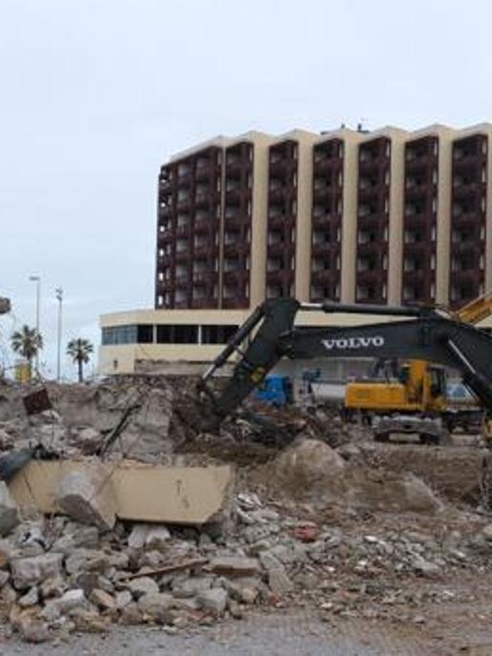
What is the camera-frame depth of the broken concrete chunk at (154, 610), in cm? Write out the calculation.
Opposite edges: (136, 603), (175, 603)
Physical size across the line of sight: about 31.3 cm
Size in pixels = 175 - 136 = 39 px
Focal length: about 1000 px
Distance from the camera = focal length * physical size / size in pixels = 1000 * 31.3 / 39 = 802.6 cm
